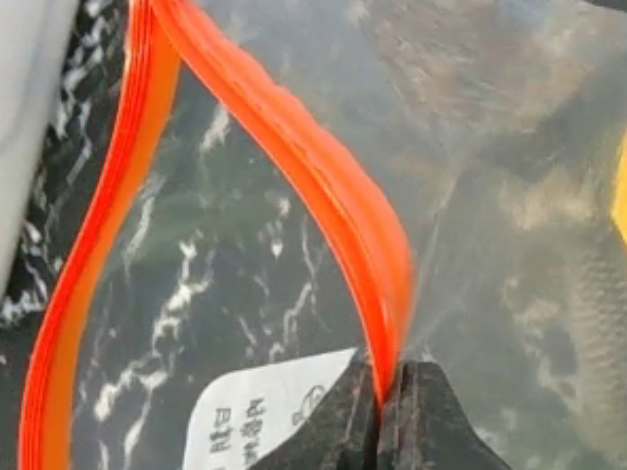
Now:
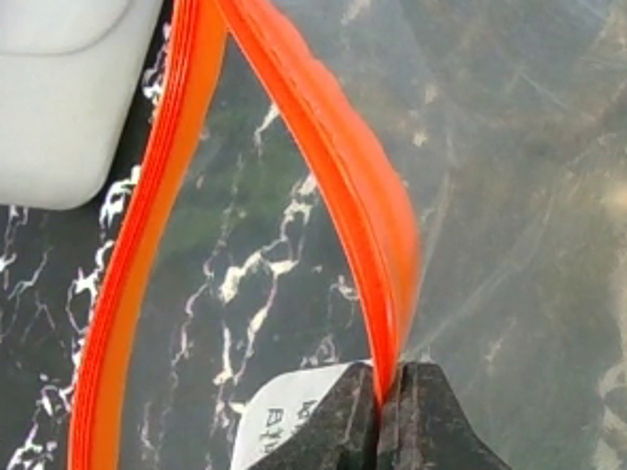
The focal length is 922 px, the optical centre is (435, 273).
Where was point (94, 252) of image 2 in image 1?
out of view
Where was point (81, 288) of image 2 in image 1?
out of view
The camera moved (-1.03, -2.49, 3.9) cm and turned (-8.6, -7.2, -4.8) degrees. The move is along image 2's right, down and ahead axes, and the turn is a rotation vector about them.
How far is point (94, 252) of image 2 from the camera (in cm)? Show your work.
Same point in image 1: out of view, so can't triangulate
Estimated depth ≈ 53.7 cm
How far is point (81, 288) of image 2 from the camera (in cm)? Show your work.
Same point in image 1: out of view, so can't triangulate
Estimated depth ≈ 54.0 cm
